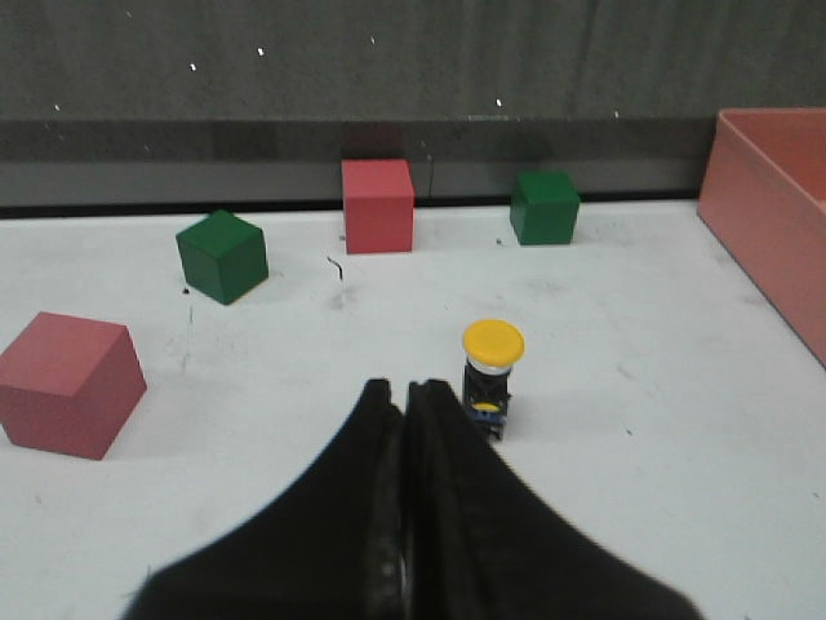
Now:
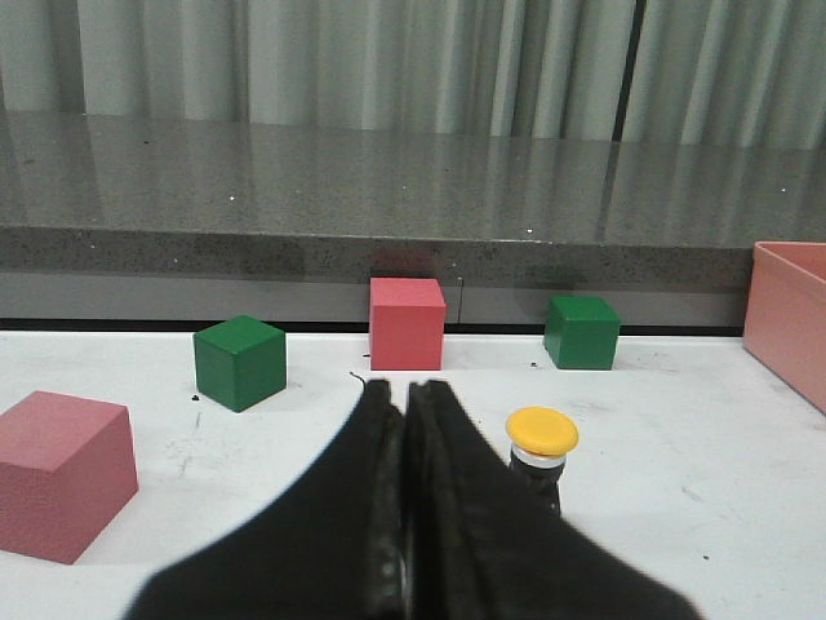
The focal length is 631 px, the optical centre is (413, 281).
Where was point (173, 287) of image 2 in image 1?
[147, 173]
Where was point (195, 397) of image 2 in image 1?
[185, 290]
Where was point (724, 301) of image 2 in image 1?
[684, 165]
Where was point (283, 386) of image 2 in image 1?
[266, 276]
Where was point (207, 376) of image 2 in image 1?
[194, 272]
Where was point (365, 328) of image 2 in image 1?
[339, 208]
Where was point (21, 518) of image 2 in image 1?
[51, 430]
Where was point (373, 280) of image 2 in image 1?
[344, 165]
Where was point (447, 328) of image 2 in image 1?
[418, 204]
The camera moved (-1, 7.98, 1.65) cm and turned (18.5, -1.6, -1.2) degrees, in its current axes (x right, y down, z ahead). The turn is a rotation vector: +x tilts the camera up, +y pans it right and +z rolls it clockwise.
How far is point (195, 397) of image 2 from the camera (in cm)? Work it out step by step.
In image 1: (185, 290)
Lens distortion: small
With the camera's turn undone = (185, 290) rotated by (-18.5, 1.6, 1.2) degrees = (190, 496)
Parallax in y = 496 - 397 = 99 px
Pixels from centre = 496 - 281 = 215 px
Depth = (focal length × move down - pixels from centre × move ahead) / parallax = (631 × 7.98 - 215 × 1.65) / 99 = (5035.38 - 354.75) / 99 = 4680.63 / 99 = 47.3 cm
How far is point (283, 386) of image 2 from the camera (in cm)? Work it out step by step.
In image 1: (266, 276)
Lens distortion: small
With the camera's turn undone = (266, 276) rotated by (-18.5, 1.6, 1.2) degrees = (276, 483)
Parallax in y = 483 - 386 = 97 px
Pixels from centre = 483 - 281 = 202 px
Depth = (focal length × move down - pixels from centre × move ahead) / parallax = (631 × 7.98 - 202 × 1.65) / 97 = (5035.38 - 333.3) / 97 = 4702.08 / 97 = 48.5 cm
